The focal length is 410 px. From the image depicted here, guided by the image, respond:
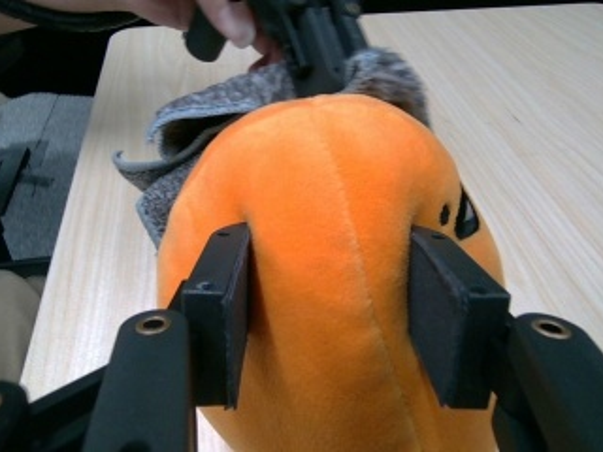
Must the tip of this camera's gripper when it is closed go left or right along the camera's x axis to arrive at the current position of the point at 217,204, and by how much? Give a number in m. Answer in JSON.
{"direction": "left", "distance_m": 0.025}

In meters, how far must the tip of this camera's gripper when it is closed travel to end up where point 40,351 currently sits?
0.16

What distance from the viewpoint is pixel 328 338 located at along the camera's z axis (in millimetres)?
81

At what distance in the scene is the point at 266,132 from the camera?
95mm

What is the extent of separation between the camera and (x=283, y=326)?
0.08 m

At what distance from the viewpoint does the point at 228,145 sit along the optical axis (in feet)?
0.33

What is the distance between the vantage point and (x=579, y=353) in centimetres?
6.2

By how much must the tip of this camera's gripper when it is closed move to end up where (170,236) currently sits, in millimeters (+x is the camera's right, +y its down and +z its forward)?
(-43, -4, 5)

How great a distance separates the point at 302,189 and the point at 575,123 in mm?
348

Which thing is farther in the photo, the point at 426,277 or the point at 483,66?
the point at 483,66

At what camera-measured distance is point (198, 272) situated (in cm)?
7.4

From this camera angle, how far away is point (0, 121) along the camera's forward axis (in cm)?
143.2

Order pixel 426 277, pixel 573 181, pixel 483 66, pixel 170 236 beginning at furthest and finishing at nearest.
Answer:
pixel 483 66 > pixel 573 181 > pixel 170 236 > pixel 426 277

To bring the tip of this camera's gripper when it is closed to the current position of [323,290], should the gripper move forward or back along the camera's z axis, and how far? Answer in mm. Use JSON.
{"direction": "back", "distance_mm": 30}

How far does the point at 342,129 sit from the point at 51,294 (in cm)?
19.7

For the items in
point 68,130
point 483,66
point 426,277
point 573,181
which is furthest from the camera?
point 68,130

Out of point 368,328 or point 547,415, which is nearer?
point 547,415

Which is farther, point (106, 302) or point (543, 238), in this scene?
point (543, 238)

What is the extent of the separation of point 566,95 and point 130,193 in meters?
0.38

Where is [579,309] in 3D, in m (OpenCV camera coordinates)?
(0.147, 0.045, 0.222)

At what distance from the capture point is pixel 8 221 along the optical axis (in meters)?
1.12

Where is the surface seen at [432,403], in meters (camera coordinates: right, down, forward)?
(0.027, 0.036, 0.085)

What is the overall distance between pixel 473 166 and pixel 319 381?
0.26 m

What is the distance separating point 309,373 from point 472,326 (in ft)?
0.11

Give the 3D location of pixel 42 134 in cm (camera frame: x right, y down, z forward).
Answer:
(-90.5, -31.9, 138.8)

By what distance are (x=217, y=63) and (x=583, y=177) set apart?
319 millimetres

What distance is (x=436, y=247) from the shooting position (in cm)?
8.4
